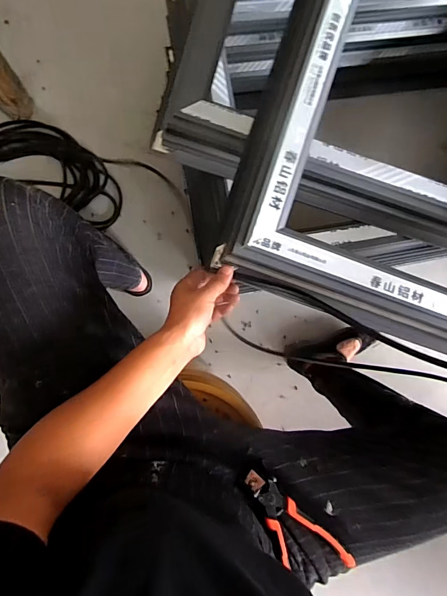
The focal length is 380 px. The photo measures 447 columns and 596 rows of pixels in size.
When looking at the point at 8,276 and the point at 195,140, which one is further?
the point at 195,140

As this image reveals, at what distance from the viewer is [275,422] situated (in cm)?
97.8

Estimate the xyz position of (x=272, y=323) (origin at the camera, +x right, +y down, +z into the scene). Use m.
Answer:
(0.128, 0.066, 0.982)

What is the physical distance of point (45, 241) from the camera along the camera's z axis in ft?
1.495

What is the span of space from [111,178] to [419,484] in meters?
0.880

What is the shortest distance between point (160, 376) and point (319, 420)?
2.175 feet

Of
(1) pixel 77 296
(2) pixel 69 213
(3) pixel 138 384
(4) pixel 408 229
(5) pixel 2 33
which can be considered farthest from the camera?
(5) pixel 2 33

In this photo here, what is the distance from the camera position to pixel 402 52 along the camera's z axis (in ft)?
2.879

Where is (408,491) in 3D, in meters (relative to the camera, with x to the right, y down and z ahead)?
(0.241, 0.253, 0.494)

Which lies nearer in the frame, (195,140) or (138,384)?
(138,384)

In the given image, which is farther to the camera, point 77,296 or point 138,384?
point 77,296

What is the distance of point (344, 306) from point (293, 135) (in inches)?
8.86

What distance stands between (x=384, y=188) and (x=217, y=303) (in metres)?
0.295

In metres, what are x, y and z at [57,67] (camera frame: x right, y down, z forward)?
(-0.410, -0.567, 0.931)

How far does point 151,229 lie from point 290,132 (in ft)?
1.895

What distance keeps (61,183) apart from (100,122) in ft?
0.590

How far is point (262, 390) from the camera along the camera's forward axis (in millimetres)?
981

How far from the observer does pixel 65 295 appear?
452 mm

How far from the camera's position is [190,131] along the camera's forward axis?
20.36 inches

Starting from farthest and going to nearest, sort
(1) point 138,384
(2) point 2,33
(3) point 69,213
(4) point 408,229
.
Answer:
(2) point 2,33 > (4) point 408,229 > (3) point 69,213 > (1) point 138,384

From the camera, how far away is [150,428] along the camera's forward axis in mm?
465

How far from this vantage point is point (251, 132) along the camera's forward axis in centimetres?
50.4

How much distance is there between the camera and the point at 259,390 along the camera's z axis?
0.981 metres
